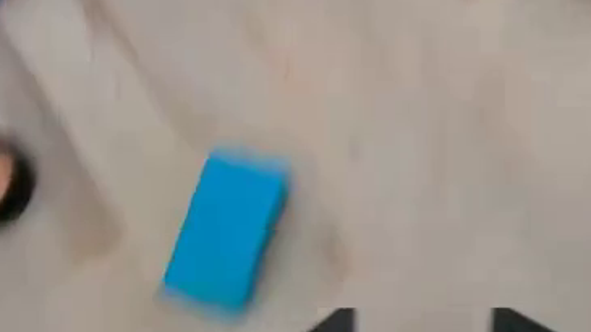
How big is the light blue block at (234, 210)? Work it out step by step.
Physical size ~ 6.6 cm
Endpoints: (201, 307), (253, 156)
Apparent size = sqrt((253 - 201)**2 + (307 - 156)**2) = 160 px
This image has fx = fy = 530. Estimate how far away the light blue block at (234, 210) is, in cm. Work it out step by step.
Distance = focal length * physical size / apparent size = 530 * 6.6 / 160 = 21.9 cm
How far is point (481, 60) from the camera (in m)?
0.237
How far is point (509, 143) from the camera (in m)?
0.229
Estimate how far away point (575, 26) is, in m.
0.237
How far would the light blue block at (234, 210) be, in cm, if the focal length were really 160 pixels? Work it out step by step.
Distance = focal length * physical size / apparent size = 160 * 6.6 / 160 = 6.6 cm
